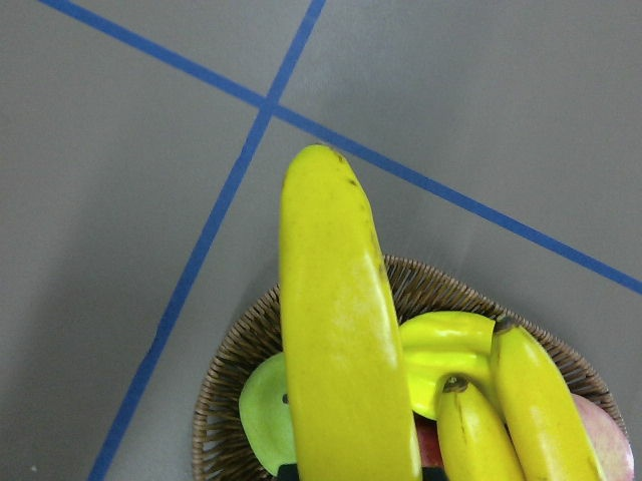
* **closer: the surface at (343, 294) or the surface at (263, 84):** The surface at (343, 294).
* **sensor-to-surface at (407, 84) distance:** 37 centimetres.
* **measured depth of the surface at (275, 16):** 36 centimetres.
* **the surface at (369, 130) camera distance:** 36 centimetres.
* **the surface at (293, 230) z-depth:** 16 centimetres.
* **measured depth of the surface at (629, 33):** 41 centimetres.
